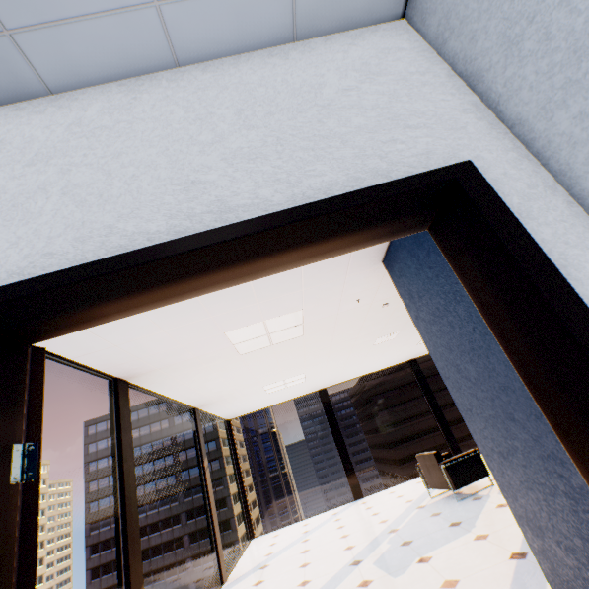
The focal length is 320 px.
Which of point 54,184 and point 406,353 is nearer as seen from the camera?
point 54,184

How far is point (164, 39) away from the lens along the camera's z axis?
1204 millimetres

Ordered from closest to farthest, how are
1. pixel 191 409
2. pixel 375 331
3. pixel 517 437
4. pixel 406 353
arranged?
pixel 517 437, pixel 375 331, pixel 191 409, pixel 406 353

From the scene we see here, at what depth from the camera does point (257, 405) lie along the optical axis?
8849 mm

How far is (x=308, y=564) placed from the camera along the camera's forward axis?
487 cm

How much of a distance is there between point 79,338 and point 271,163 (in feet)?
9.07

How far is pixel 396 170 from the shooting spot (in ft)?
3.28

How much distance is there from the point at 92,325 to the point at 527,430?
2426 millimetres

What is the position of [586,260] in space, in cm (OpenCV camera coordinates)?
(77, -9, 83)

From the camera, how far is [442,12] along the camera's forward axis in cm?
119

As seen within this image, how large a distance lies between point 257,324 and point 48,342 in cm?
202

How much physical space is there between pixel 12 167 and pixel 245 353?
3797mm

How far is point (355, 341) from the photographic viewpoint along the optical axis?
5.98 meters

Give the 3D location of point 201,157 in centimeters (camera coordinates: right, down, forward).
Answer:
(-31, -46, 106)

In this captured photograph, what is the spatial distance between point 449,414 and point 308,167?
71.4 m

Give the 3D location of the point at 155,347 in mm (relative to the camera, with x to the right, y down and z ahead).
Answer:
(-1557, 597, 3526)

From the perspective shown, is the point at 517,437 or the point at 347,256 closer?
the point at 517,437

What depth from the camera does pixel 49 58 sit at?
1150 millimetres

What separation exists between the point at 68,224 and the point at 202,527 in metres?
71.3

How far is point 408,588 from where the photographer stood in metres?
3.21

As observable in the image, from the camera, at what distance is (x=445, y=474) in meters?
5.57

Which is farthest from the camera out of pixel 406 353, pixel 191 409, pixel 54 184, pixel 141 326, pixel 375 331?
pixel 406 353

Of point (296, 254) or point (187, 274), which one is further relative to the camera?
point (296, 254)
